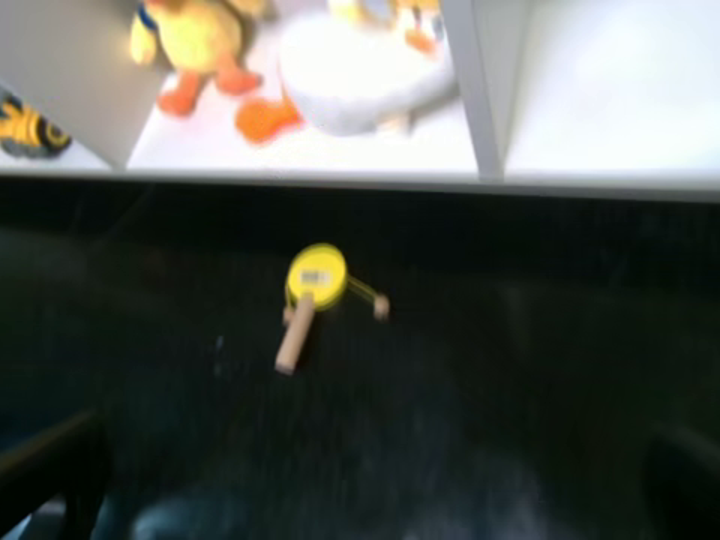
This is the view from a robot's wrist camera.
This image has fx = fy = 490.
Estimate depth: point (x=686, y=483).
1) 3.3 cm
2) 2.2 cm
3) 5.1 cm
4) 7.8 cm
4
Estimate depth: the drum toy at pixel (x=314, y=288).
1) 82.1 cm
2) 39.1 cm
2
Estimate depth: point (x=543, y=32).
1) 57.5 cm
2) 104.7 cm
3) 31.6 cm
3
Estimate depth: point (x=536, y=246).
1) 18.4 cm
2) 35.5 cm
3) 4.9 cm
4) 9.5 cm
2
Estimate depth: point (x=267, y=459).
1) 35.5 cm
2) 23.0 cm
1
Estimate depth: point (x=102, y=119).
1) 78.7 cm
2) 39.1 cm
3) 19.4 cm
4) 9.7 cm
2
